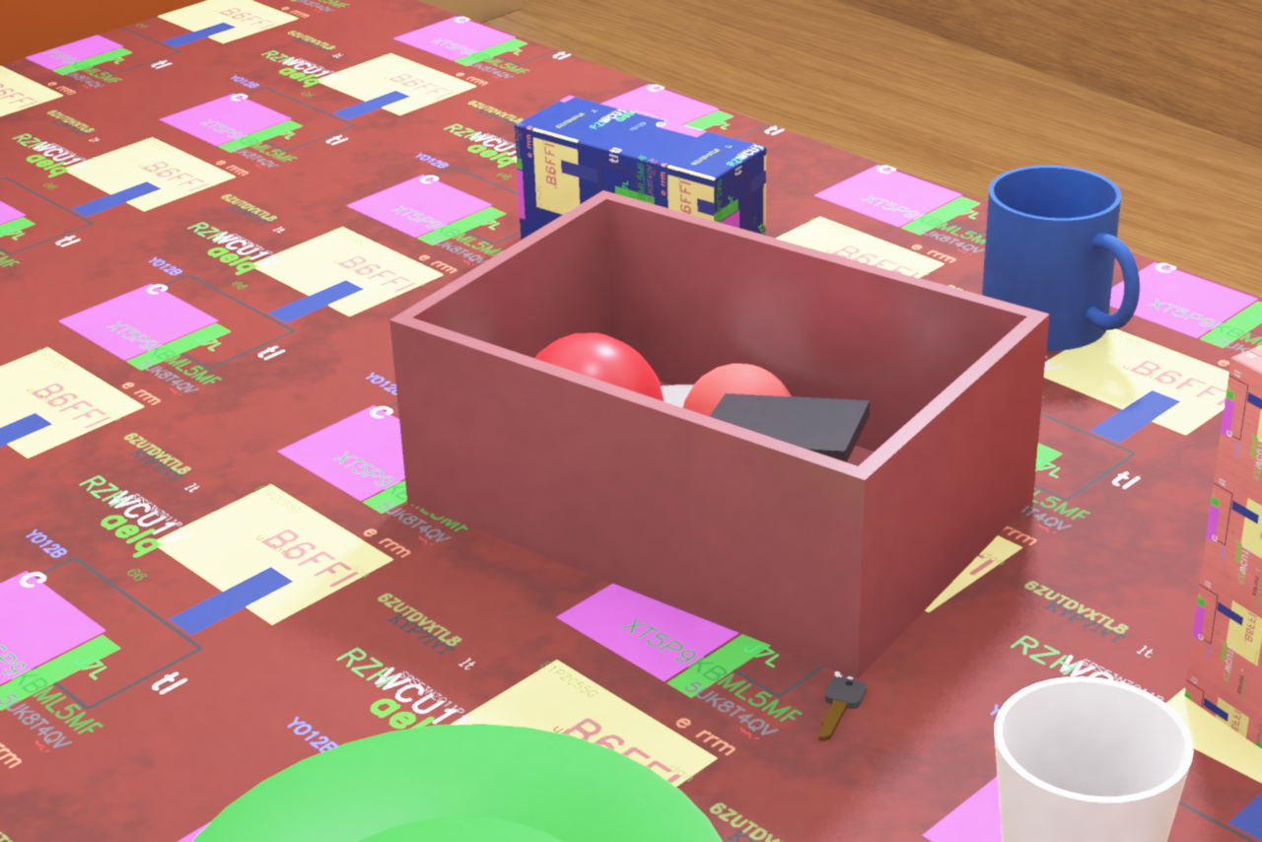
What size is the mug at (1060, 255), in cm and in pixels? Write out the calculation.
Physical span ≈ 12.3 cm
Opposite edges: (1060, 167), (1060, 350)
Span in the image = 350 − 167 = 183 px
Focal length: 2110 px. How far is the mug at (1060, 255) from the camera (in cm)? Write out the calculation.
Distance = focal length × physical span / span in the image = 2110 × 12.3 / 183 = 141.8 cm
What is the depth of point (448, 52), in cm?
183.8
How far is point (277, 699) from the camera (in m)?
1.066
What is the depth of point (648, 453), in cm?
108.6
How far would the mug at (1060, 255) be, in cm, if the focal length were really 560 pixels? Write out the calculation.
Distance = focal length × physical span / span in the image = 560 × 12.3 / 183 = 37.6 cm
